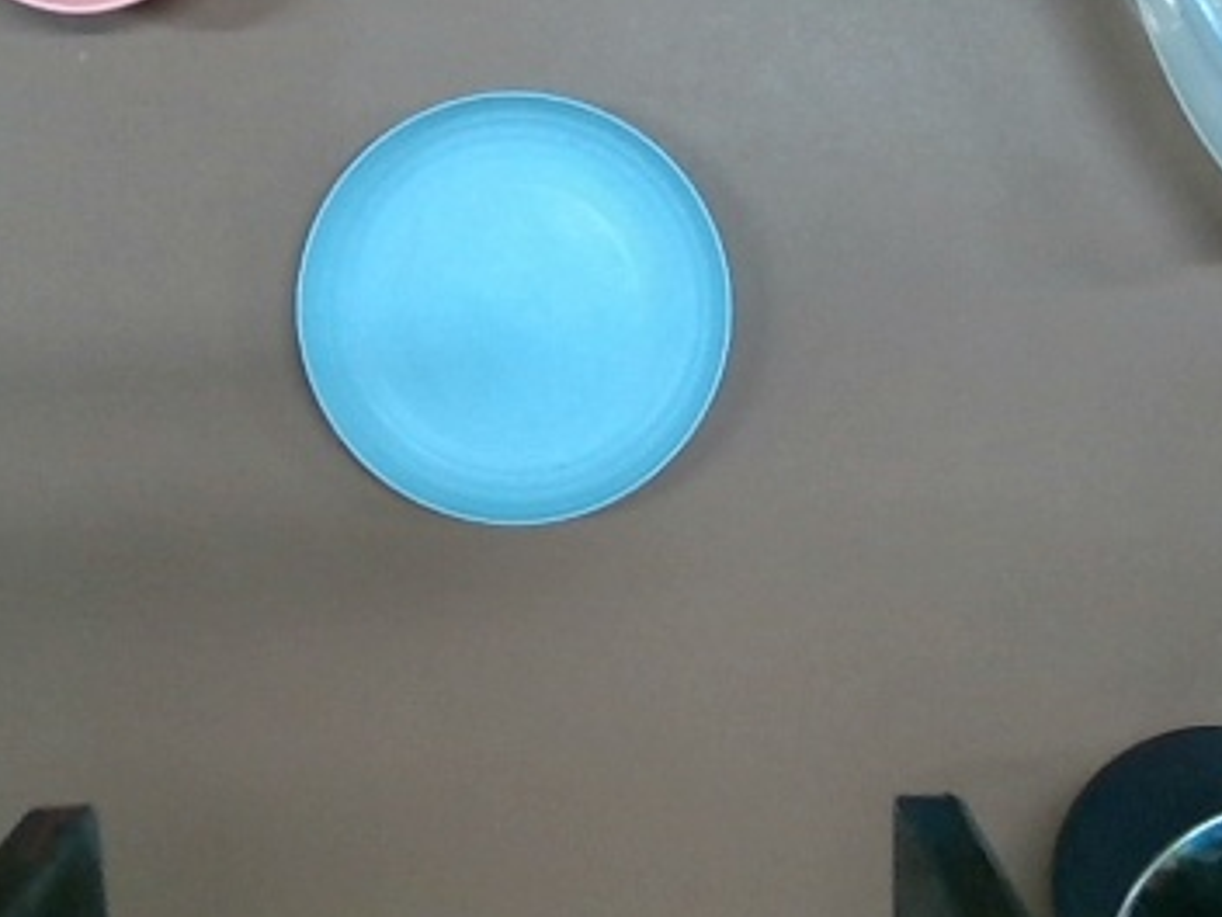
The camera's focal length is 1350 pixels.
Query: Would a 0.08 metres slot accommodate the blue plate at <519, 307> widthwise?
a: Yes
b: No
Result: b
